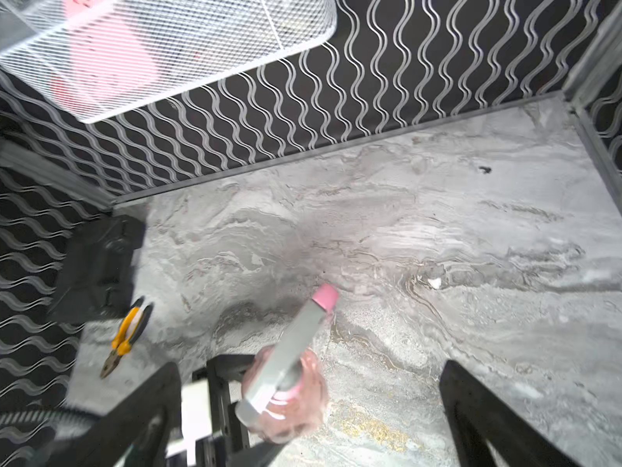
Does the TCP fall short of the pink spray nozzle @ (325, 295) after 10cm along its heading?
No

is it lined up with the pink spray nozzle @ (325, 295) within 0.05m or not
Yes

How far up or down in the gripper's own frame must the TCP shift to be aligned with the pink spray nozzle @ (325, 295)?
Down by 3.4cm

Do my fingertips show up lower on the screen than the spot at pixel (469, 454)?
No

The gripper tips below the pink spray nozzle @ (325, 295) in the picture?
Yes

